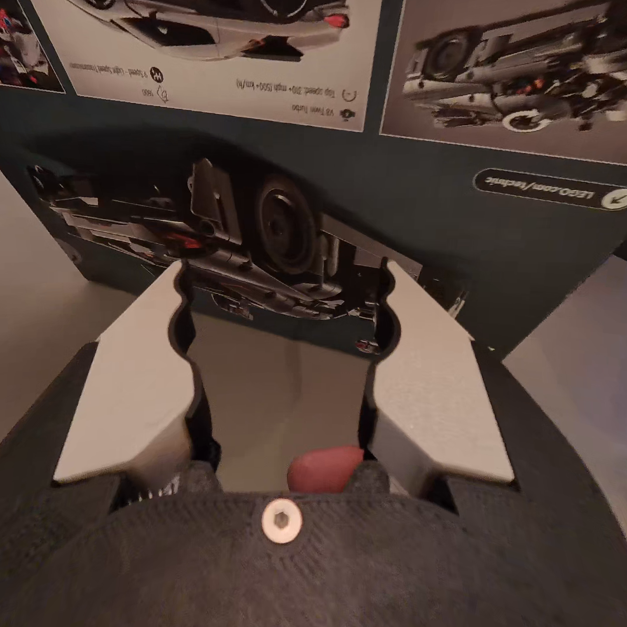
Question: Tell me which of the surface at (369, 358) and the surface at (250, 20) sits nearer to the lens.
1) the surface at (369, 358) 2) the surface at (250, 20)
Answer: 2) the surface at (250, 20)

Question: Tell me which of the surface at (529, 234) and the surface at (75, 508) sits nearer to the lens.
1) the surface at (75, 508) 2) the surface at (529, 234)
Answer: 1) the surface at (75, 508)

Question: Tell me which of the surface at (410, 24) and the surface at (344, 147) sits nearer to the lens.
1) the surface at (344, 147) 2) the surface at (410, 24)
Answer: 2) the surface at (410, 24)

